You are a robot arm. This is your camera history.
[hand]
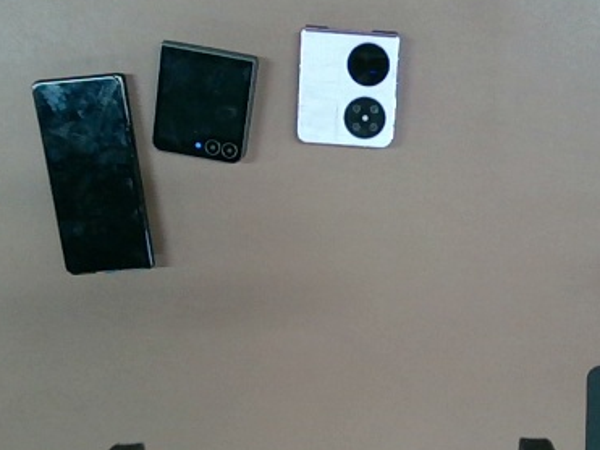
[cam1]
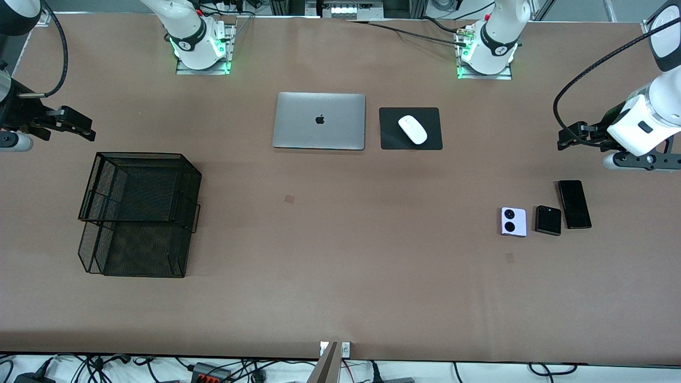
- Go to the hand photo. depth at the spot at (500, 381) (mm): 528
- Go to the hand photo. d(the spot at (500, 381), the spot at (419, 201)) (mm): 175
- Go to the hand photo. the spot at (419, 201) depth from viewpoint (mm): 500
